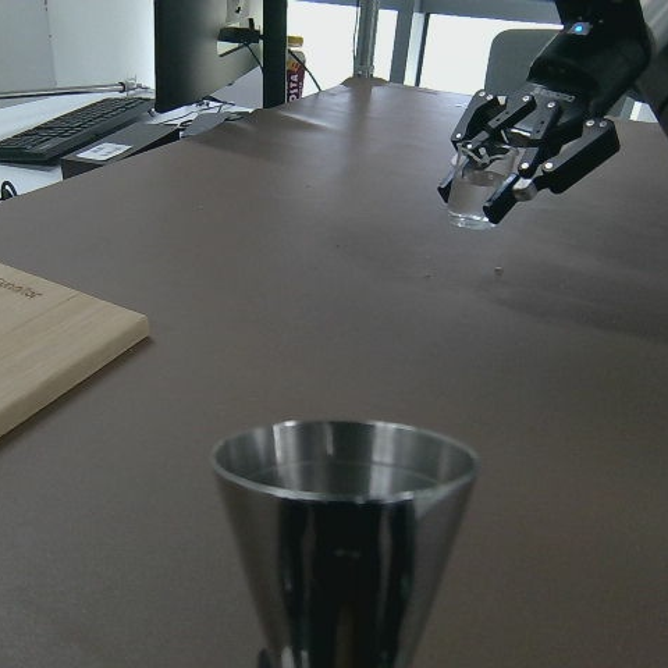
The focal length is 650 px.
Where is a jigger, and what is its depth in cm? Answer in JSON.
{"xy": [344, 511], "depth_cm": 11.9}
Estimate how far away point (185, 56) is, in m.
0.923
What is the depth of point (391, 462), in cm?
16.9
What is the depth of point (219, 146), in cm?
88.4
